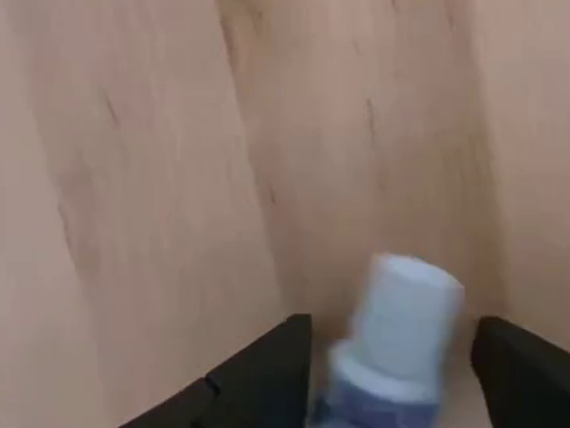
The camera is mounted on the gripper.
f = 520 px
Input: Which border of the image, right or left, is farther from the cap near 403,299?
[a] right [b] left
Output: [b]
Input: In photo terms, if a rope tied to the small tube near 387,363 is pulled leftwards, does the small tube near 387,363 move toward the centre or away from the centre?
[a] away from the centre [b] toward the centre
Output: [b]
